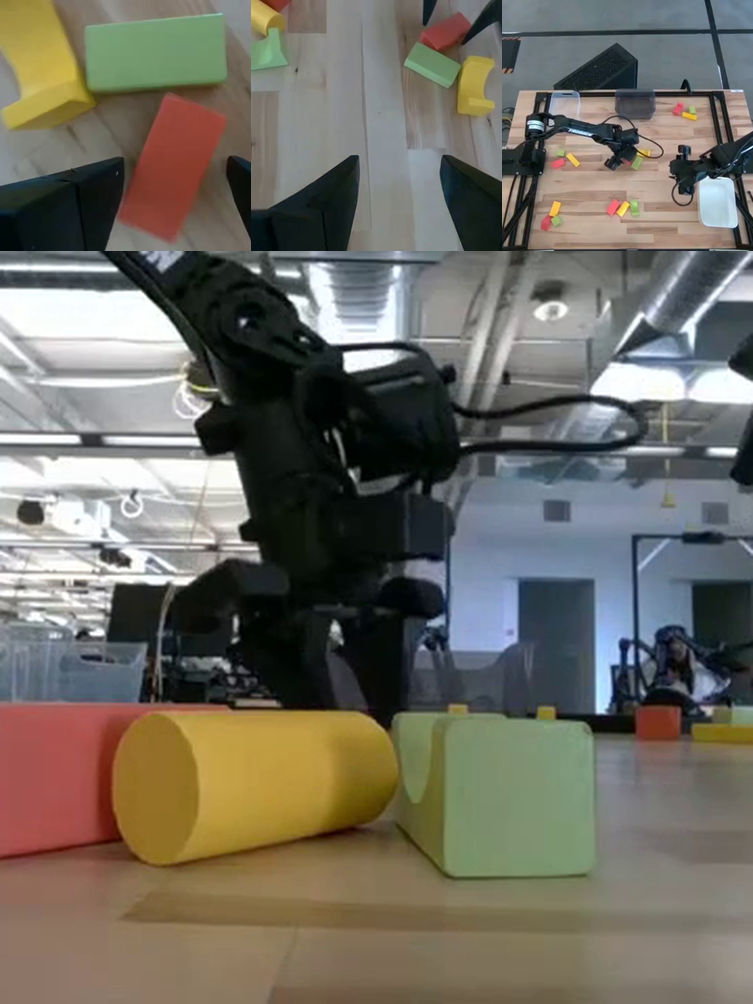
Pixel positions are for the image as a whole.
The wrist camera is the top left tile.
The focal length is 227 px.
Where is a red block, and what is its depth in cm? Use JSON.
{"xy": [173, 166], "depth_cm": 9.5}
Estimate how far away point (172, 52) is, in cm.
9.5
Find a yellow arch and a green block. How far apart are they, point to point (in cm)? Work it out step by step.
Yellow arch: pixel (36, 61), depth ≈ 9.3 cm
Green block: pixel (155, 52), depth ≈ 9.5 cm
Offset across the image ≈ 4.9 cm
Depth offset = 9.5 - 9.3 = 0.2 cm
Distance = √(offset across the image² + depth offset²) = √(4.9² + 0.2²) = 4.9 cm
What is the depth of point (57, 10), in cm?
11.4
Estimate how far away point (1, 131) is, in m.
0.119
